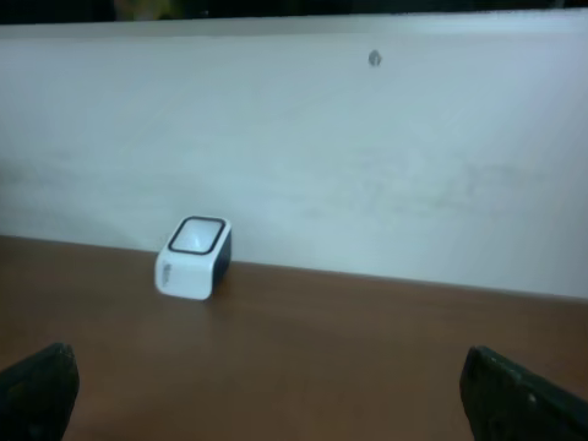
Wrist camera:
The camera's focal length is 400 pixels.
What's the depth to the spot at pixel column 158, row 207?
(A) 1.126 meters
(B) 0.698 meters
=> (B) 0.698 meters
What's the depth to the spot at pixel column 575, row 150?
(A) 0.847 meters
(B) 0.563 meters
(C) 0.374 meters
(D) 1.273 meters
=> (B) 0.563 meters
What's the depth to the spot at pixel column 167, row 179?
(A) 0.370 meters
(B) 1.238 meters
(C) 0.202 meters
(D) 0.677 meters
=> (D) 0.677 meters
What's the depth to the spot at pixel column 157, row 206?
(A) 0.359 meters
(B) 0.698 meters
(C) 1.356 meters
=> (B) 0.698 meters
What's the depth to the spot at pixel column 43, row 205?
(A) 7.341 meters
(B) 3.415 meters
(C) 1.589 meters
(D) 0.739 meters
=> (D) 0.739 meters
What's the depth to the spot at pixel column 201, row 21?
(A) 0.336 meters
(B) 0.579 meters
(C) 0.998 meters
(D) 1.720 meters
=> (B) 0.579 meters
